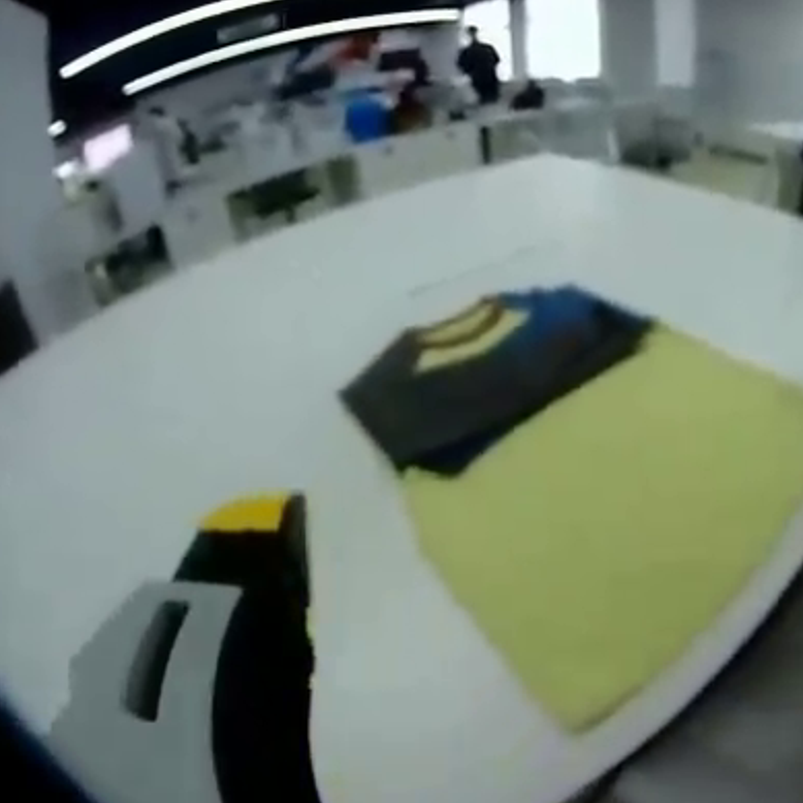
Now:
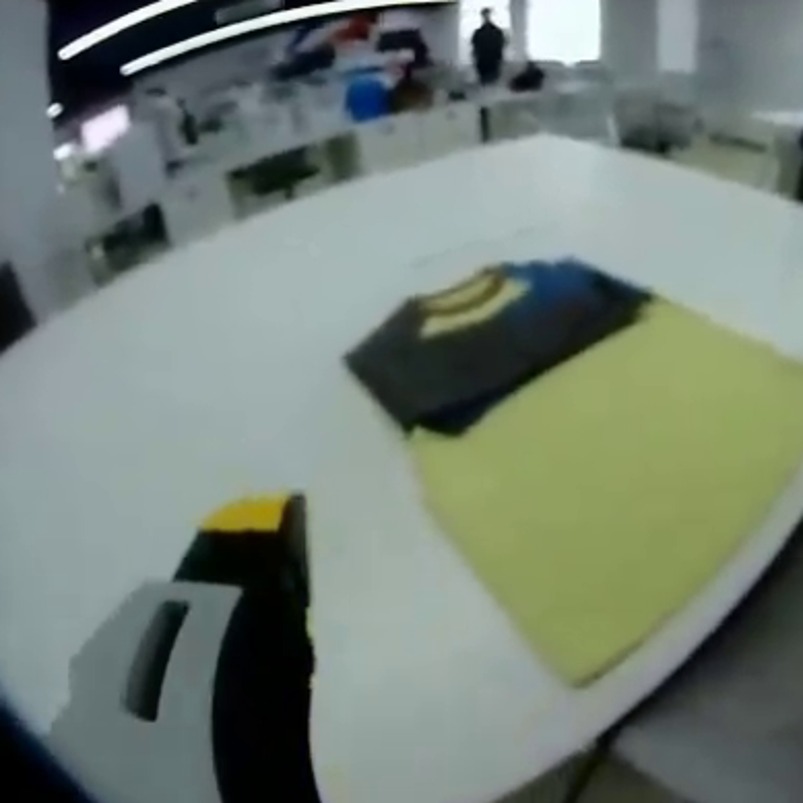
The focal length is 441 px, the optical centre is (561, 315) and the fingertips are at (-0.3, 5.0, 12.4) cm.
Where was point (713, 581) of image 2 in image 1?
[716, 621]
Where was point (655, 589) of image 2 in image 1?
[656, 632]
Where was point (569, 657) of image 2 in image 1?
[567, 703]
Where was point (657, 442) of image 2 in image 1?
[659, 480]
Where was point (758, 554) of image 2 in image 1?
[765, 591]
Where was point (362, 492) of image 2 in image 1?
[356, 531]
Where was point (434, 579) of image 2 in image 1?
[429, 621]
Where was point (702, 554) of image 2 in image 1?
[706, 594]
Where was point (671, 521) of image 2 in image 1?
[673, 561]
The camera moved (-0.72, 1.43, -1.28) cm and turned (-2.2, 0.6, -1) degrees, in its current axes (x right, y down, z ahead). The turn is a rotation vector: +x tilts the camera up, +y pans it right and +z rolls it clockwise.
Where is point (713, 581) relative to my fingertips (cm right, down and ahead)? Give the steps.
Match in image 1: (716, 621)
Lens distortion: too large to triangulate
Estimated depth ≈ 24.3 cm
Right of the camera ≈ 10.2 cm
Down from the camera ≈ 17.8 cm
From the fingertips = (right, down, depth) - fingertips = (10.2, 17.8, 24.3) - (-0.3, 5.0, 12.4) = (10.5, 12.8, 11.9) cm
If I closed now, would that point be between the fingertips? no
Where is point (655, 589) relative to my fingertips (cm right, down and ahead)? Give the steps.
Match in image 1: (656, 632)
Lens distortion: too large to triangulate
Estimated depth ≈ 24.0 cm
Right of the camera ≈ 6.1 cm
Down from the camera ≈ 17.7 cm
From the fingertips = (right, down, depth) - fingertips = (6.1, 17.7, 24.0) - (-0.3, 5.0, 12.4) = (6.4, 12.7, 11.6) cm
If I closed now, would that point be between the fingertips? no
